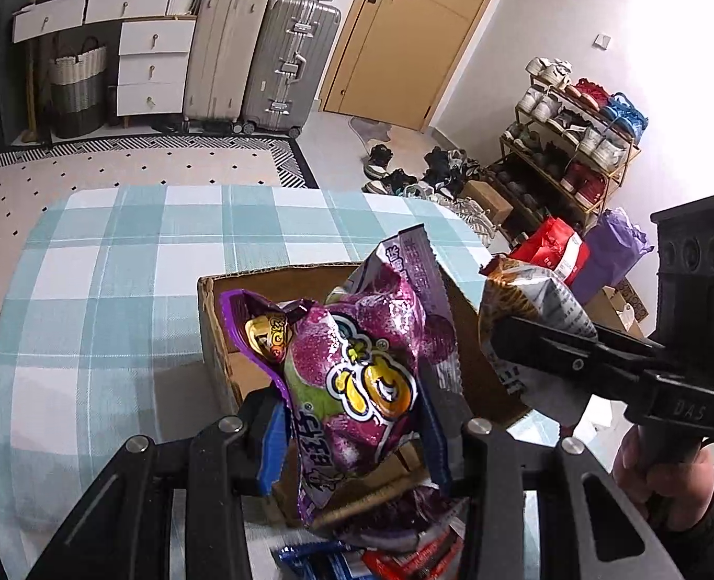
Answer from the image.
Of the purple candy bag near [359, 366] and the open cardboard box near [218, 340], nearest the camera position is the purple candy bag.
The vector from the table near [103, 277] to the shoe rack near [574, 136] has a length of 7.0 feet.
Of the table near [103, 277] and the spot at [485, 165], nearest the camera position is the table near [103, 277].
